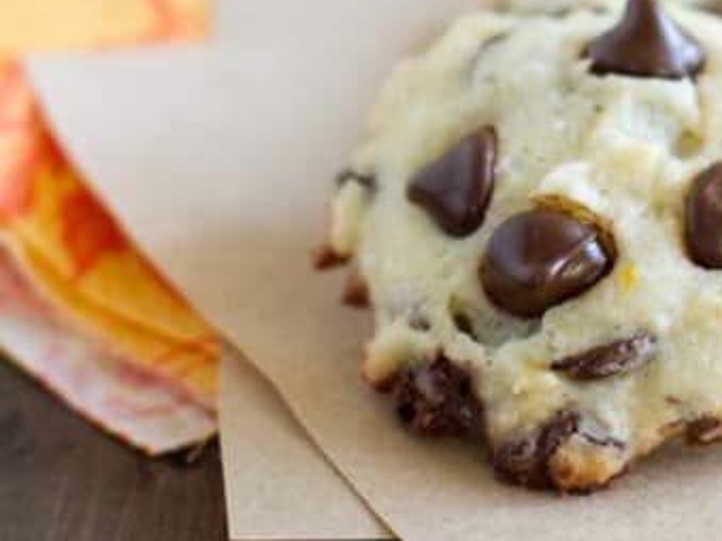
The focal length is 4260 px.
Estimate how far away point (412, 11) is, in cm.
47.9
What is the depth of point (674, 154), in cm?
41.2
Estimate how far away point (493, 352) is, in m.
0.404
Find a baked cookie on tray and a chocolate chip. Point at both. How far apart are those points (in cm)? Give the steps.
Baked cookie on tray: at (612, 241), depth ≈ 40.5 cm
Chocolate chip: at (544, 260), depth ≈ 40.1 cm
Difference in the image plane ≈ 0.7 cm
Depth difference = 40.5 − 40.1 = 0.4 cm
Distance = √(difference in the image plane² + depth difference²) = √(0.7² + 0.4²) = 0.8 cm
